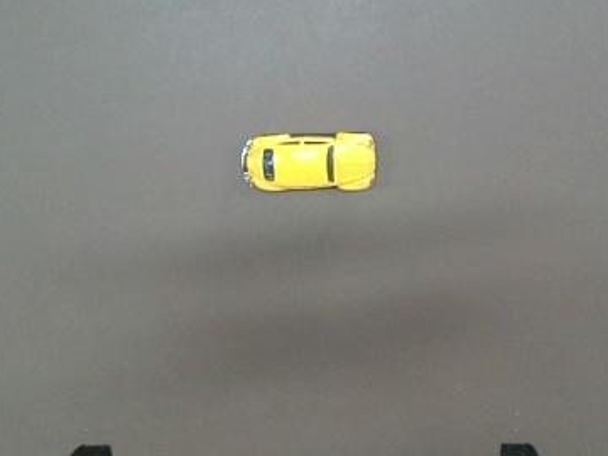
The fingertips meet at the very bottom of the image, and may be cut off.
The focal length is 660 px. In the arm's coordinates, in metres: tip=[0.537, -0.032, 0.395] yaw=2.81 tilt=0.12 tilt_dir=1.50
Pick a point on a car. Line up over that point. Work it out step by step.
Car: at (308, 162)
Spot straight below the gripper: (322, 189)
Offset right in the image ≈ -0.011 m
Offset up in the image ≈ 0.023 m
Image right, in the arm's axes = (cos(yaw), sin(yaw)) = (cos(2.81), sin(2.81)) = (-0.946, 0.326)
Image up, in the arm's axes = (-sin(yaw), cos(yaw)) = (-0.326, -0.946)
Move = offset right × image right + offset up × image up = -0.011 × (-0.946, 0.326) + 0.023 × (-0.326, -0.946) = (0.003, -0.025) m
New position = tip + move = (0.537, -0.032) + (0.003, -0.025) = (0.540, -0.057) m
Distance to move = √(0.003² + (-0.025)²) = 0.025 m
Lined up already (within 0.02 m)? 0.025 ≥ 0.02, so no
